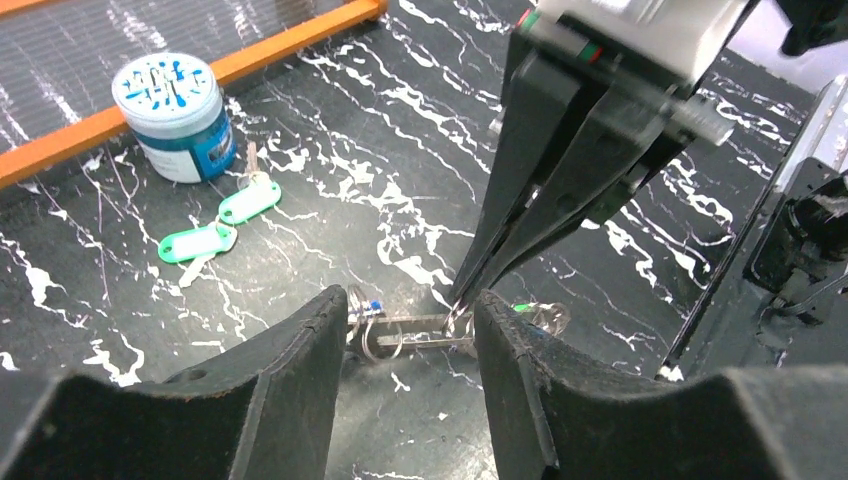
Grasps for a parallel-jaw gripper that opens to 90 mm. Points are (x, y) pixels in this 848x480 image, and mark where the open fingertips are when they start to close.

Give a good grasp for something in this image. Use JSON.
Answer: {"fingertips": [[116, 134], [237, 102]]}

